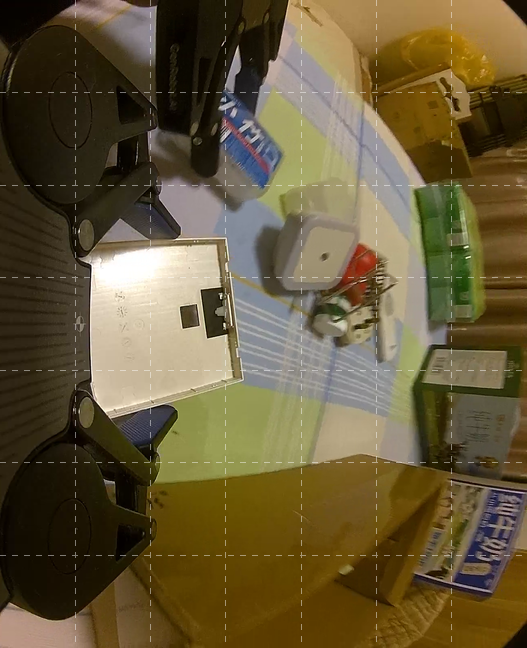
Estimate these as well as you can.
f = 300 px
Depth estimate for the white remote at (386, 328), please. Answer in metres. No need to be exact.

0.36

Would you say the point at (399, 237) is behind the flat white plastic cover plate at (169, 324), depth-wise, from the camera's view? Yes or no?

Yes.

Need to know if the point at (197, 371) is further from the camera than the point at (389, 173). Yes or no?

No.

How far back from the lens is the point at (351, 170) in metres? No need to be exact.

0.34

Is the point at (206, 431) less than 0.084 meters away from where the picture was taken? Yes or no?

No.

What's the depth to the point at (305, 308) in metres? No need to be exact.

0.27

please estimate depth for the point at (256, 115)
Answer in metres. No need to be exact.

0.23

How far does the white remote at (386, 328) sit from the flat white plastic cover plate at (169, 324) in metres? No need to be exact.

0.30

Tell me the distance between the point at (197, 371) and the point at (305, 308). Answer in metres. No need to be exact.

0.15

